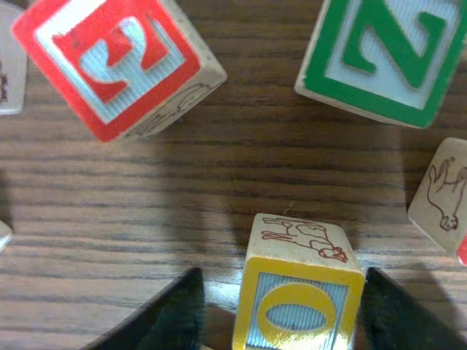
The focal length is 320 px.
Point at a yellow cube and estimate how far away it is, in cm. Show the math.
Pixel: (303, 283)
Endpoints: (242, 280), (359, 299)
Size in the image = √((359 - 242)² + (299 - 280)²) = 119 px
Actual size ≈ 2.9 cm
Depth = focal length · actual size / size in the image = 320 · 2.9 / 119 = 7.8 cm
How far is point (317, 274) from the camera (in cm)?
7.7
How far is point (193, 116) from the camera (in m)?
0.098
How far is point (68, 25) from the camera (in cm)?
6.4
